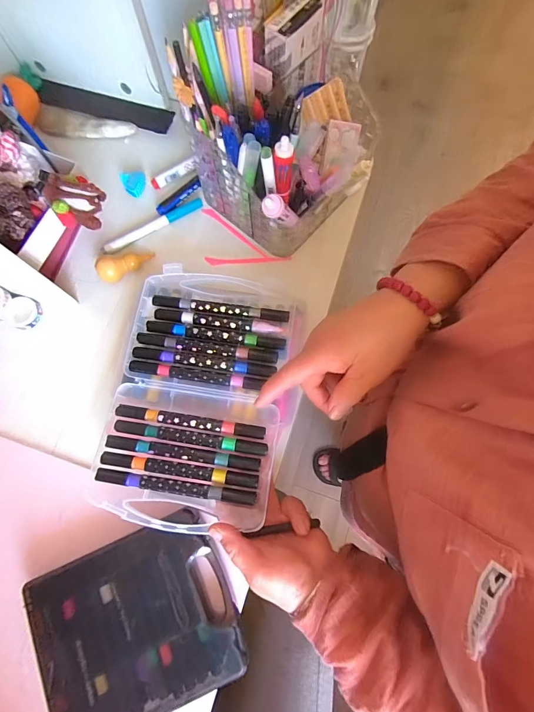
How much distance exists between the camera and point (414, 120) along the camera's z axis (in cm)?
148.6

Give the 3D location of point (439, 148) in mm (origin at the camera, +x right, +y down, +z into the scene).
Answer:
(721, -869, 1477)

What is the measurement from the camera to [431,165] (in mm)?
1456

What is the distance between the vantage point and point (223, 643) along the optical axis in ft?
1.003

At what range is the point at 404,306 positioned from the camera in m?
0.257

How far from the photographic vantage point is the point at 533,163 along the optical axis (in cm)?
24.8

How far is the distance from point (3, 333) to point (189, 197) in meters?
0.273

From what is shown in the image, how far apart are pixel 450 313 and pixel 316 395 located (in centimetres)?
12.4

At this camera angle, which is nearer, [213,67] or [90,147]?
[213,67]

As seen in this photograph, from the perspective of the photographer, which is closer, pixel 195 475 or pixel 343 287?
pixel 195 475

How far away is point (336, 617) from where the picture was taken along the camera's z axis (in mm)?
260

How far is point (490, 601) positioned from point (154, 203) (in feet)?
1.637

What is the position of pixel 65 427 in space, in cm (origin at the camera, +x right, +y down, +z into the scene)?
(-22.4, 7.9, 39.1)

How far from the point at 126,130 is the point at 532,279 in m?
0.516

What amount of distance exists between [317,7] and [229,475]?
454 millimetres

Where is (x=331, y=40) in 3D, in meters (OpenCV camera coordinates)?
(0.067, -0.329, 0.368)

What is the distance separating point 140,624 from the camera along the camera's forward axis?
311 millimetres

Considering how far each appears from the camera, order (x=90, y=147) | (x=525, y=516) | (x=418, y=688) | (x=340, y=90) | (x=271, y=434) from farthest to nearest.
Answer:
(x=90, y=147)
(x=340, y=90)
(x=271, y=434)
(x=418, y=688)
(x=525, y=516)

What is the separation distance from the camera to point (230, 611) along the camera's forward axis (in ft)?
1.028

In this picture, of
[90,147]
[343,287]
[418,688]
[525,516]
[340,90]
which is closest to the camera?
[525,516]

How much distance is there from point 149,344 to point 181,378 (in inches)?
2.03

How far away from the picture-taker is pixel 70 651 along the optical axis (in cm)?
31.0

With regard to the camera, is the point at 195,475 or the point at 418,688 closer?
the point at 418,688
